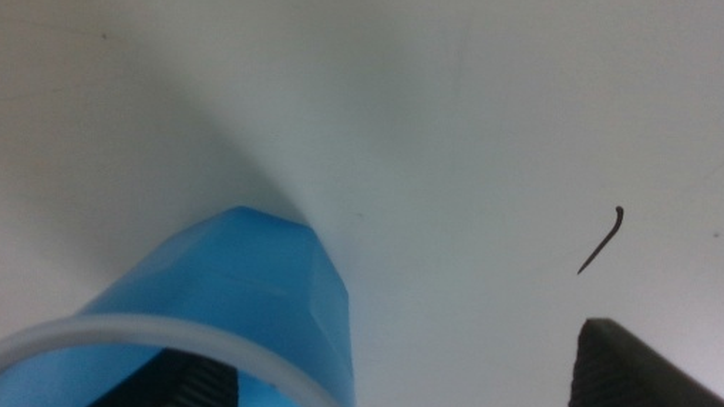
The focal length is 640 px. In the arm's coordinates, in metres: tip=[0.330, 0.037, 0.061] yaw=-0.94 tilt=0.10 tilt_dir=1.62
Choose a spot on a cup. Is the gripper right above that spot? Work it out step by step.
Cup: at (235, 308)
Spot straight below the gripper: (413, 247)
Error right in the picture ≈ -0.038 m
Error up in the picture ≈ 0.001 m
Picture right, in the arm's axes = (cos(yaw), sin(yaw)) = (cos(-0.94), sin(-0.94)) = (0.590, -0.808)
Picture up, in the arm's axes = (-sin(yaw), cos(yaw)) = (0.808, 0.590)
Move = error right × picture right + error up × picture up = -0.038 × (0.590, -0.808) + 0.001 × (0.808, 0.590) = (-0.022, 0.031) m
Target = tip + move = (0.330, 0.037) + (-0.022, 0.031) = (0.308, 0.068) m
Distance to move = √((-0.022)² + 0.031²) = 0.038 m
Lined up (within 0.02 m)? 0.038 ≥ 0.02, so no
